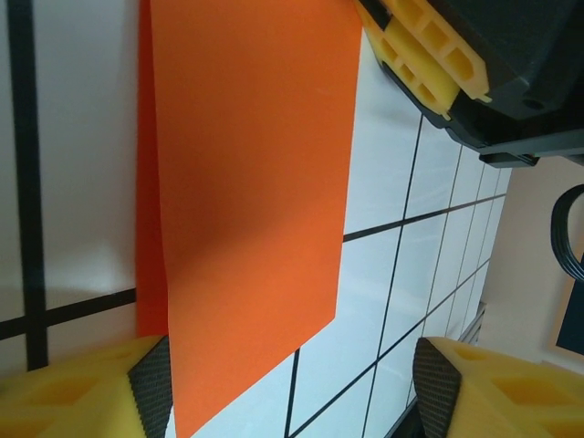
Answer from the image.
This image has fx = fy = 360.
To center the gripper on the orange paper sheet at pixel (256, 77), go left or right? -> left
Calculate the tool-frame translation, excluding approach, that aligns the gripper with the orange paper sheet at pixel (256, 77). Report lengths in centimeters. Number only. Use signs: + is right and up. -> -1.2, 6.3
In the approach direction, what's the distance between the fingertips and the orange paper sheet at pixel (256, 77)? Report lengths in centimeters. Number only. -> 4.8
